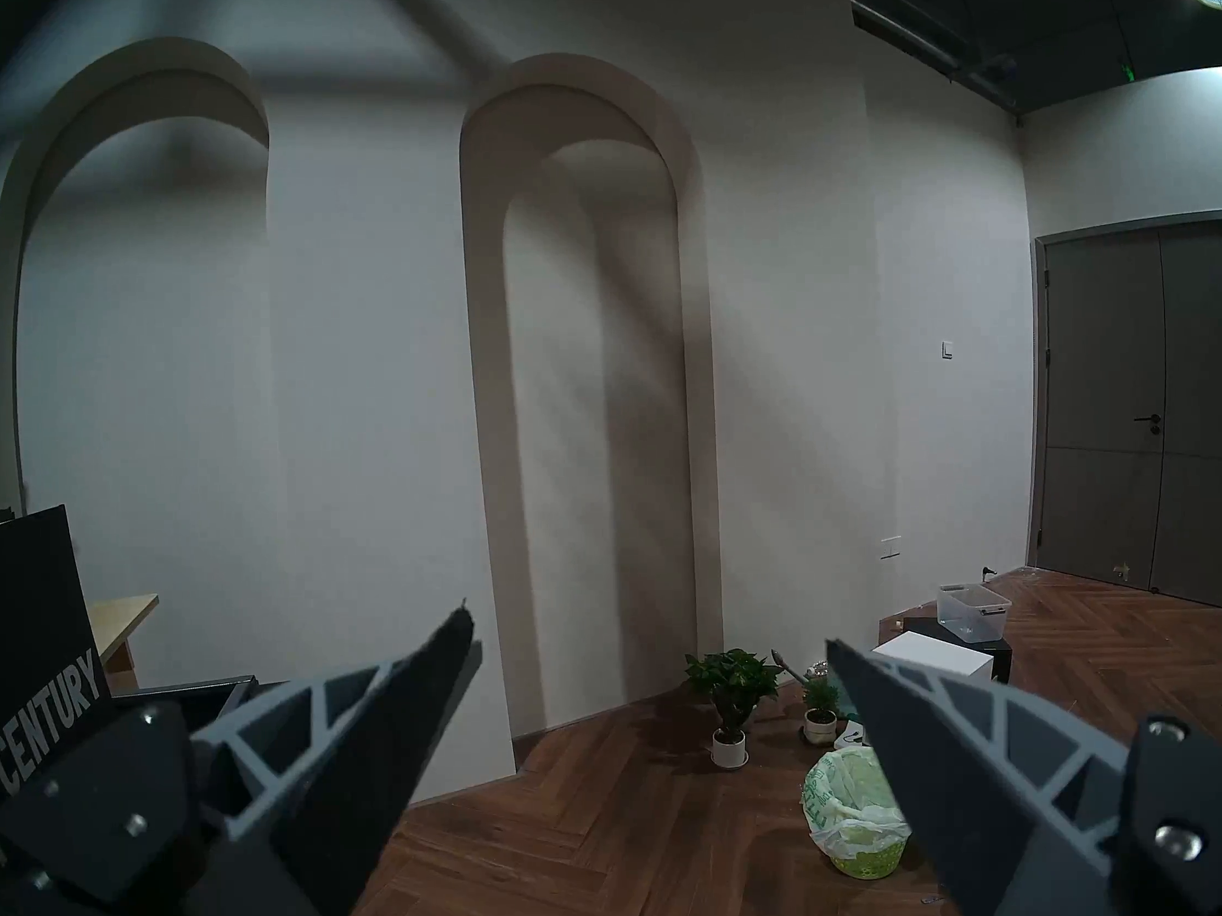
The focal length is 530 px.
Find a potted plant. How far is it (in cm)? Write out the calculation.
Position in the image: (730, 678)
Endpoints: (730, 650), (745, 762)
Apparent size = sqrt((745 - 730)^2 + (762 - 650)^2) = 113 px
Real size: about 35.5 cm
Depth = focal length * real size / apparent size = 530 * 35.5 / 113 = 166.5 cm
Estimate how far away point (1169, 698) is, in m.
1.641
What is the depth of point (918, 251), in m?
2.544
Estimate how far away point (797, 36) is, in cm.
182.9
